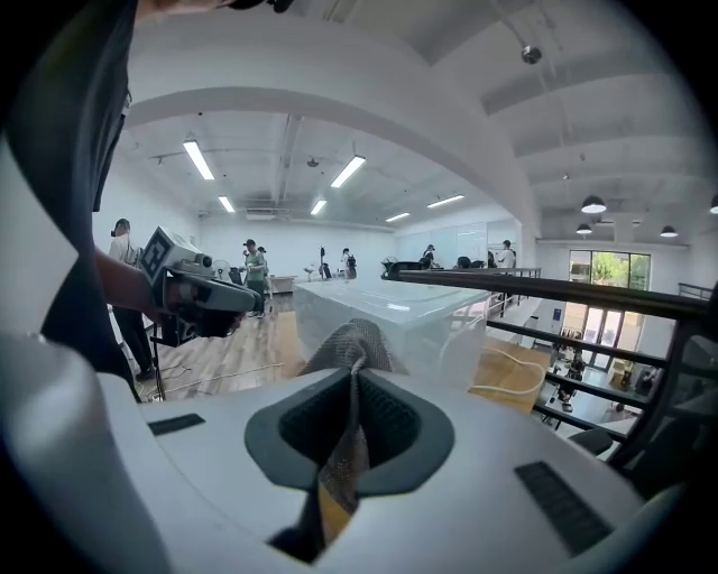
Estimate how far from the lens the spot at pixel (339, 218) is. Report lengths in m. Leave out the unit.

5.47

Looking at this photo, what's the depth of the spot at pixel (279, 224)? Report lengths in m. Leave out the unit.

5.05

How far from the spot at pixel (279, 224) is the spot at pixel (496, 354)? Report lengths in m. Leave out the unit.

5.92

Report the depth value at the spot at pixel (443, 184). Report lengths in m. Leave out the unit.

3.86

Estimate the distance between the camera and the spot at pixel (503, 186). Report lengths in m. Leave out the unit.

2.02

Depth-wise, which is further back, the spot at pixel (327, 240) or the spot at pixel (496, 354)?

spot at pixel (327, 240)

